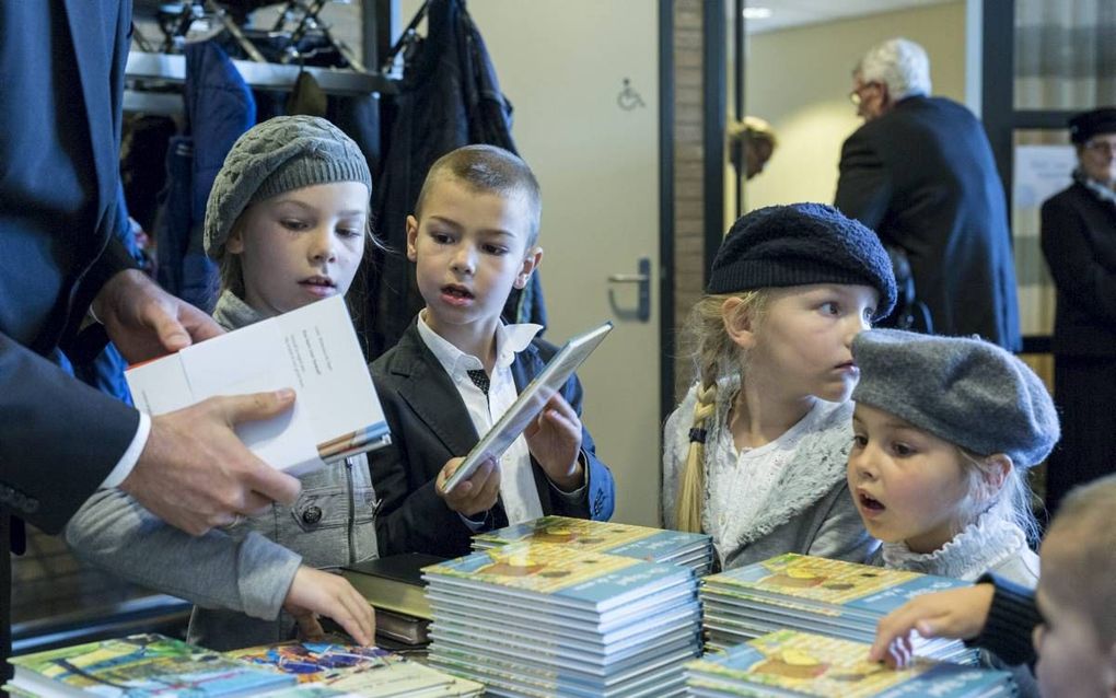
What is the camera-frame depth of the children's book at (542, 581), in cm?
130.1
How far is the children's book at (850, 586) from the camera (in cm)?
129.5
